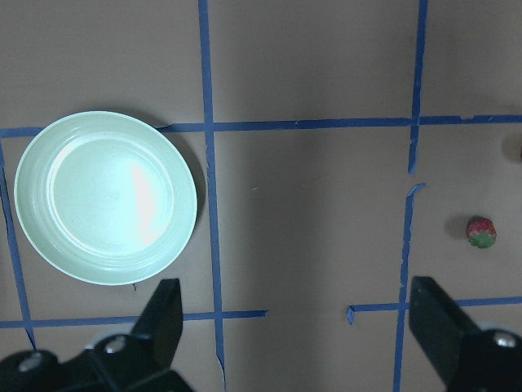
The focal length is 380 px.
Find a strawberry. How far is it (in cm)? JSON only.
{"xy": [481, 233], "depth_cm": 45.1}
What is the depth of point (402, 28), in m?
0.419
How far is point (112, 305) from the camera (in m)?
0.477
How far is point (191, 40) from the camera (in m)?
0.410
